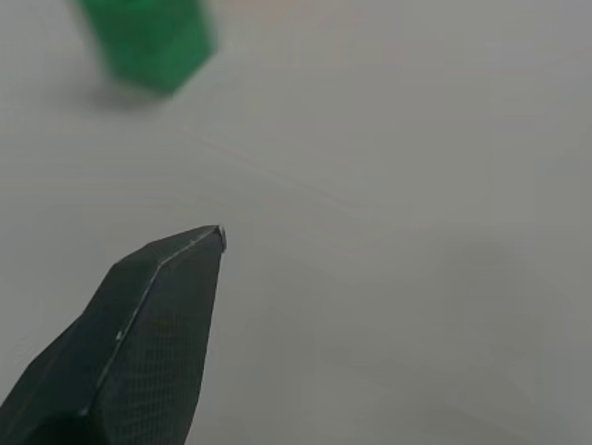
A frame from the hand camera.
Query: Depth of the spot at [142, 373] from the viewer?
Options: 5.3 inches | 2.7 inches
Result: 2.7 inches
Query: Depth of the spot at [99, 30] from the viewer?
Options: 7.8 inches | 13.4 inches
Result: 7.8 inches
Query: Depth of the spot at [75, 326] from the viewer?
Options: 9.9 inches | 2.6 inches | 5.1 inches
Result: 2.6 inches
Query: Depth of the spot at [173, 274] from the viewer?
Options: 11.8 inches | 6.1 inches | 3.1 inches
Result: 3.1 inches
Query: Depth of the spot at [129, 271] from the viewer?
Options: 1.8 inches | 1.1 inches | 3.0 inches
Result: 3.0 inches
